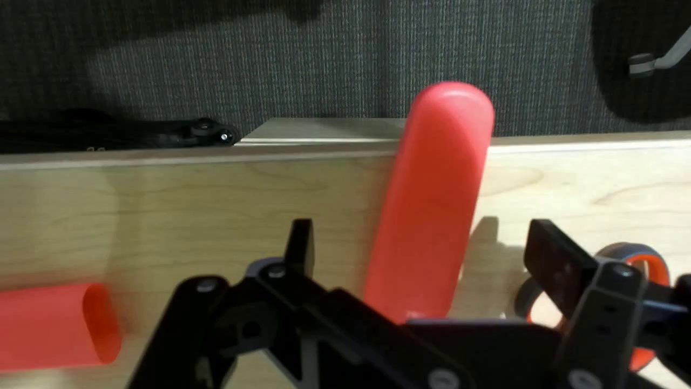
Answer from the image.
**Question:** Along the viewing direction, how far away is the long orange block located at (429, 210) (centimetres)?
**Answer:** Approximately 17.5 centimetres.

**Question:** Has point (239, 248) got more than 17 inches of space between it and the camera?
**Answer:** Nope.

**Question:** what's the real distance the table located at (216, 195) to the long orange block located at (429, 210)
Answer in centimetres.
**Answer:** Approximately 10.0 centimetres.

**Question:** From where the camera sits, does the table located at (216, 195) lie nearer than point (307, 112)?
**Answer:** Yep.

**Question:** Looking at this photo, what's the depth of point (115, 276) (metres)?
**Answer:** Approximately 0.201 metres.

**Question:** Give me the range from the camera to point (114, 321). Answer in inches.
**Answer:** Approximately 8.2 inches.

